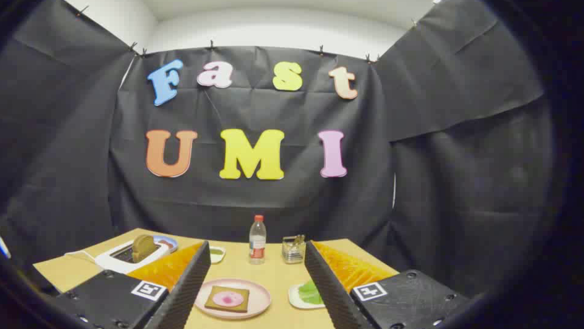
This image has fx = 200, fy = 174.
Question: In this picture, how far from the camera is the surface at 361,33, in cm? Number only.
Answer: 130.3

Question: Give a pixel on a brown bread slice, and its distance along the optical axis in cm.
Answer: 227,298, 37.3 centimeters

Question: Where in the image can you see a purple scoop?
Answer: No purple scoop in this image

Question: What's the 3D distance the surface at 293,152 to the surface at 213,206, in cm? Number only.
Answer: 57.2

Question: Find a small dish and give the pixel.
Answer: 217,253

